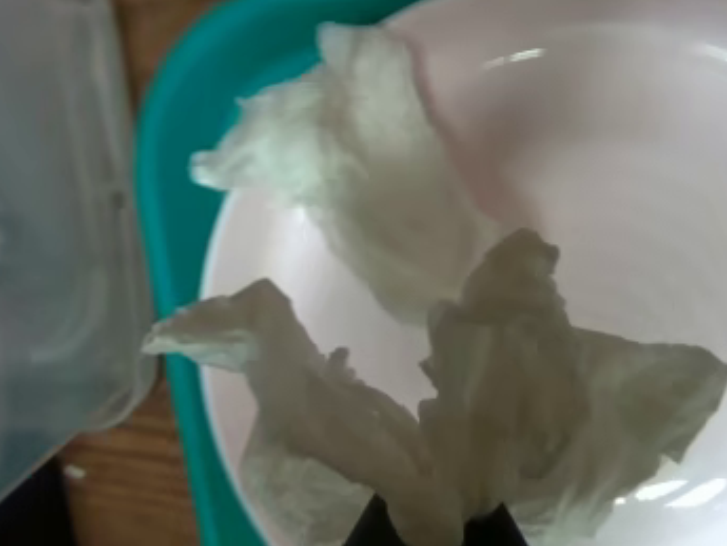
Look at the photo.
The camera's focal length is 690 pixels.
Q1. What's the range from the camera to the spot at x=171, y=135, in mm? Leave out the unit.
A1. 179

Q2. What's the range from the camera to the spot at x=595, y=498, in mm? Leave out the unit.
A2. 91

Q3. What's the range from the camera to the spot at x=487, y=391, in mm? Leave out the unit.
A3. 92

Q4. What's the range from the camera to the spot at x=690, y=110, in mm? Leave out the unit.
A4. 136

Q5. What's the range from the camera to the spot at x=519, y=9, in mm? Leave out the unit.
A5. 132

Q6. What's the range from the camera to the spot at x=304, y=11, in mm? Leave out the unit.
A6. 156

